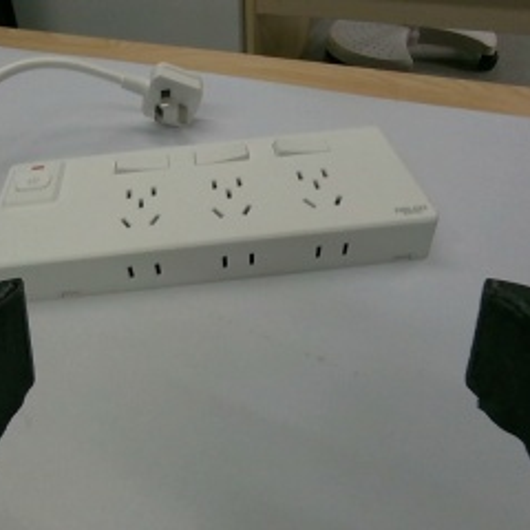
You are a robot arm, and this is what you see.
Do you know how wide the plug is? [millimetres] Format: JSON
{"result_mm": 34}
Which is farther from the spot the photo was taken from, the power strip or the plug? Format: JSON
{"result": "plug"}
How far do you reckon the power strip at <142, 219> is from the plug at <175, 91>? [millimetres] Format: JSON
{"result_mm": 130}
